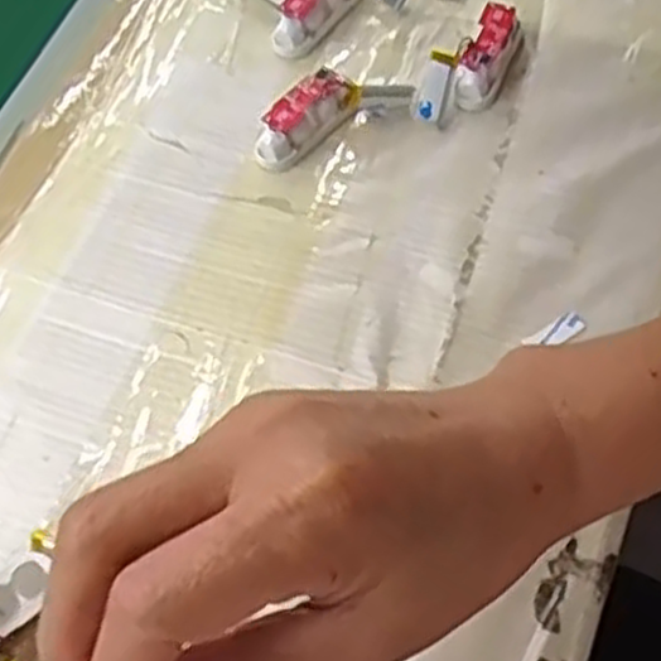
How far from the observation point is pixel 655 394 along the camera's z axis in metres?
0.27

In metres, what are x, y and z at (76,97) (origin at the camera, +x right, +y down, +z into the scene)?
(-0.127, -0.117, 0.521)

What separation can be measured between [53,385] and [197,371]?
0.06 m

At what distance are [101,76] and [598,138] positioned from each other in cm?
25.5

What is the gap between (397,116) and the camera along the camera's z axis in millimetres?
491

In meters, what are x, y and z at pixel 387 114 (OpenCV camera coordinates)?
(0.029, -0.106, 0.492)

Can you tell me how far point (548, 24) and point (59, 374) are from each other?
0.978ft

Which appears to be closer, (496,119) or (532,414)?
(532,414)

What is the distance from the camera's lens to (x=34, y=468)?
410 mm

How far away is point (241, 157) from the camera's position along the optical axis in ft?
1.60

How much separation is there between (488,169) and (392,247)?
64mm

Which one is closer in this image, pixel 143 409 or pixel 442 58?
pixel 143 409

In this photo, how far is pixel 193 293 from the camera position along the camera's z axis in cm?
44.9

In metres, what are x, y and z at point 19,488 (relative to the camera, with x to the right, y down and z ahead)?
(-0.124, 0.064, 0.405)

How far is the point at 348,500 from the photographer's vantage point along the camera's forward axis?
8.34 inches

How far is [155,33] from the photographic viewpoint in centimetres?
53.8

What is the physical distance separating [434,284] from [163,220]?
0.433 feet

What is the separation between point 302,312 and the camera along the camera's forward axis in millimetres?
437

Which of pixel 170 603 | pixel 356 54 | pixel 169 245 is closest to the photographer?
pixel 170 603

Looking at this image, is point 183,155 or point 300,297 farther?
point 183,155

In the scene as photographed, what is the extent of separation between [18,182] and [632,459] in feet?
1.11

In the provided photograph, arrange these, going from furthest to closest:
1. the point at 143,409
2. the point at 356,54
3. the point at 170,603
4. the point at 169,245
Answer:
the point at 356,54
the point at 169,245
the point at 143,409
the point at 170,603

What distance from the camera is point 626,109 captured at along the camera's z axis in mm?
476
